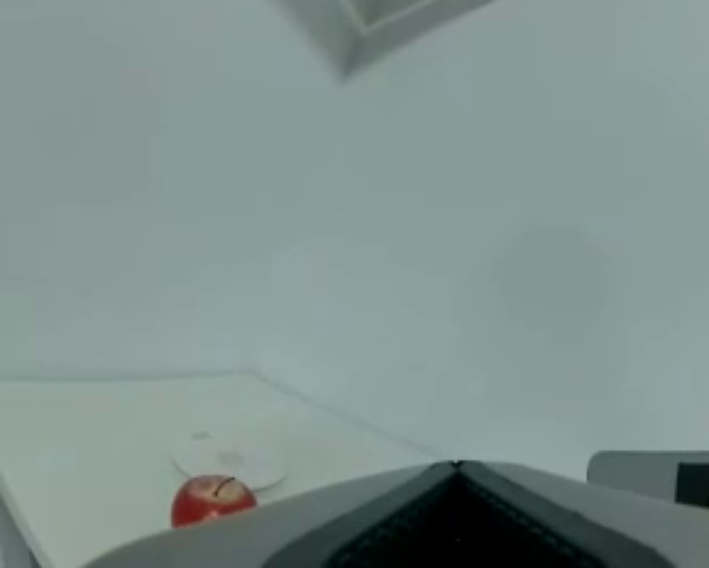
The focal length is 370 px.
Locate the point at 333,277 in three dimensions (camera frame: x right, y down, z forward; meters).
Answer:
(-0.048, -0.014, 0.870)

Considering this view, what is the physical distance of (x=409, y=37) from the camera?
0.894 meters

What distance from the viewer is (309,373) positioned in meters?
0.863

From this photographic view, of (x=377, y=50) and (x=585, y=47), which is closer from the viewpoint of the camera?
(x=585, y=47)

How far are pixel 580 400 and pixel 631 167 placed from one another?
18.88 inches

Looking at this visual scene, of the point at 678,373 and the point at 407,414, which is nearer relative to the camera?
the point at 678,373

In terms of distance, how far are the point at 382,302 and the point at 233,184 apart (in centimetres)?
39.6

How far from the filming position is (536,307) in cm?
63.7

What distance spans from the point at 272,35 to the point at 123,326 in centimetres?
63.6

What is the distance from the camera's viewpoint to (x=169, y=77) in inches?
23.30

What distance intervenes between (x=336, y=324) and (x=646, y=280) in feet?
2.160

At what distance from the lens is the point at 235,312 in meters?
0.869

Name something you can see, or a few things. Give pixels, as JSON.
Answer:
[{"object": "table", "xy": [74, 449]}]

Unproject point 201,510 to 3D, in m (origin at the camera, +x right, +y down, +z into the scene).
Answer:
(-0.152, 0.206, 0.320)

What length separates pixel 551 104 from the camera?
0.678m

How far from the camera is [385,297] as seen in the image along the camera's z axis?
2.620 feet

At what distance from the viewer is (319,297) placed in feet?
2.889

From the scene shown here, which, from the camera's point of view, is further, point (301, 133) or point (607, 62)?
point (301, 133)
